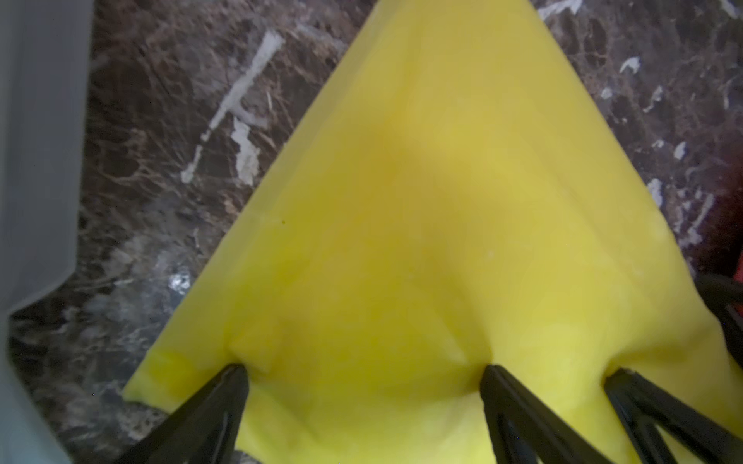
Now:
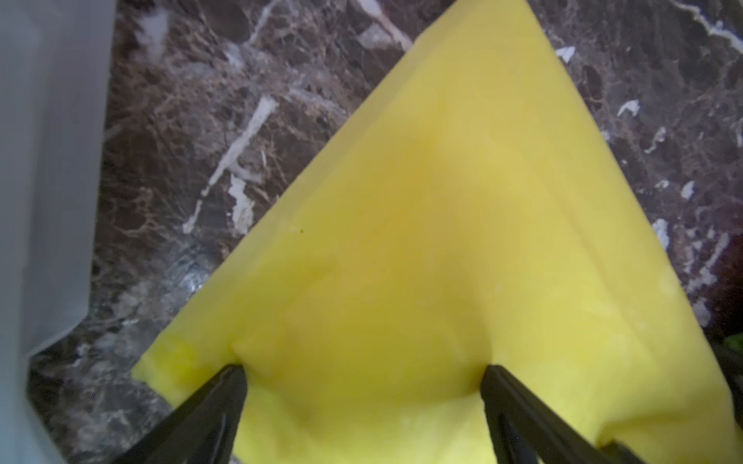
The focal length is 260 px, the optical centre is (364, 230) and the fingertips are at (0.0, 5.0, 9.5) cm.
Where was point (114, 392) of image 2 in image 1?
[107, 360]
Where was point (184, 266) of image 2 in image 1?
[183, 220]
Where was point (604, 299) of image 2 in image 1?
[600, 253]
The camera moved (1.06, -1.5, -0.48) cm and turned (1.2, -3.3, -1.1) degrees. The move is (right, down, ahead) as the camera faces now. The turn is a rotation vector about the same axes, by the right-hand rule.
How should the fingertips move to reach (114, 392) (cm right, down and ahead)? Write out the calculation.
In image 1: (107, 360)
Lens distortion: small
Corrected for the turn = (107, 360) rotated by (-1.2, 3.3, 1.1) degrees = (130, 355)
Disparity in y = 355 − 392 = -37 px
Pixels from centre = 355 − 230 = 125 px
Depth = (focal length × move down − pixels from centre × move ahead) / disparity = (260 × (-1.5) − 125 × (-0.48)) / (-37) = (-390 − (-60)) / (-37) = -330 / (-37) = 8.9 cm
Right of the camera ≈ -8.6 cm
Down from the camera ≈ 5.2 cm
Offset = (right, down, depth) − fingertips = (-8.6, 5.2, 8.9) − (0.0, 5.0, 9.5) = (-8.6, 0.2, -0.6) cm
If I closed now, would that point be between the fingertips? no
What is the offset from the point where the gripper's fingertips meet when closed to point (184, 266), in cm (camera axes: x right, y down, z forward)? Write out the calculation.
In image 1: (183, 220)
Lens distortion: small
Corrected for the turn = (183, 220) rotated by (-1.2, 3.3, 1.1) degrees = (205, 223)
Disparity in y = 223 − 266 = -43 px
Pixels from centre = 223 − 230 = -7 px
Depth = (focal length × move down − pixels from centre × move ahead) / disparity = (260 × (-1.5) − (-7) × (-0.48)) / (-43) = (-390 − 3.36) / (-43) = -393.36 / (-43) = 9.1 cm
Right of the camera = (x − centre x) × depth / focal length = (184 − 364) × 9.1 / 260 = -6.3 cm
Down from the camera = (y − centre y) × depth / focal length = (266 − 230) × 9.1 / 260 = 1.3 cm
Offset = (right, down, depth) − fingertips = (-6.3, 1.3, 9.1) − (0.0, 5.0, 9.5) = (-6.3, -3.7, -0.4) cm
If I closed now, would that point be between the fingertips? no
